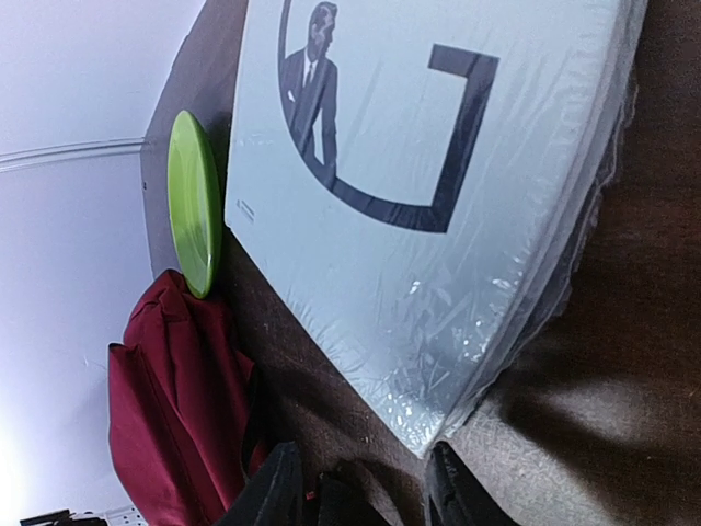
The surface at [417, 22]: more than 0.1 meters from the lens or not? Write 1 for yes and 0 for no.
0

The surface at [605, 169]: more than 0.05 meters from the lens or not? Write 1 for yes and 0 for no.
1

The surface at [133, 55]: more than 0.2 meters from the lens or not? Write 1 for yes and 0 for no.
1

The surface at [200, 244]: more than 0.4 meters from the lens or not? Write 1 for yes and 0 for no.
0

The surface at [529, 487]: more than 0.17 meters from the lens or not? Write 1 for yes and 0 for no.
0

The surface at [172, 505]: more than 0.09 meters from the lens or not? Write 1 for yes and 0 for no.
1

